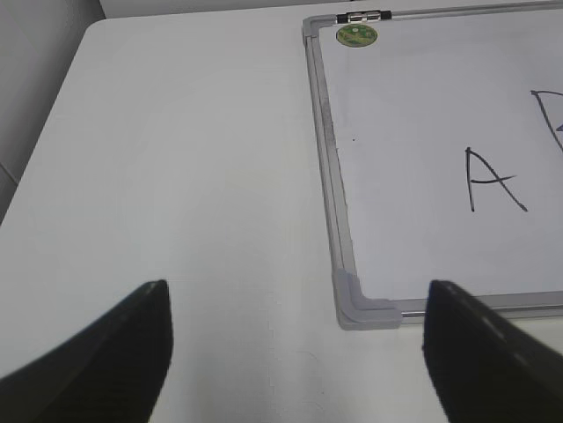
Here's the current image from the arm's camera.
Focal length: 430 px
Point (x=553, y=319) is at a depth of 0.339 meters.
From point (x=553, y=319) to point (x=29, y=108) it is 0.613 meters.
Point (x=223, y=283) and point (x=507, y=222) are 0.258 meters apart.
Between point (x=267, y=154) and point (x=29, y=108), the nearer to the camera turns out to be point (x=267, y=154).
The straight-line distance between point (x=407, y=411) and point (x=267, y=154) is 0.272 meters.
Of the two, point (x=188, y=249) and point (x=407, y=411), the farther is point (x=188, y=249).
